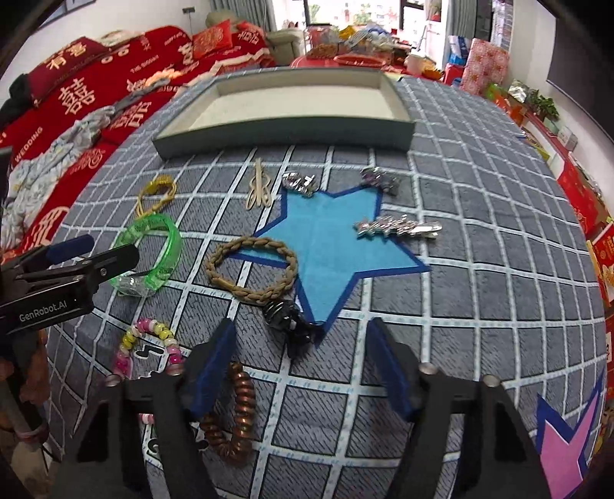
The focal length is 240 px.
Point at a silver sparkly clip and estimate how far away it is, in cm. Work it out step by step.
Location: (292, 180)
Endpoints: (281, 181), (318, 187)
Span in pixels = √((318 - 281)² + (187 - 181)²) = 37 px
Actual span ≈ 3.1 cm
Distance = focal length × actual span / span in pixels = 240 × 3.1 / 37 = 20.1 cm
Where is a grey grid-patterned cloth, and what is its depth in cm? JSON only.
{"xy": [470, 305], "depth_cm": 12.4}
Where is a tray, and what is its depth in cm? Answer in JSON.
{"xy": [352, 106], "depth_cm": 25.6}
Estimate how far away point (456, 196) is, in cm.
16.9
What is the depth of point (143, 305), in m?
0.147
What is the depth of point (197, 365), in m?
0.079
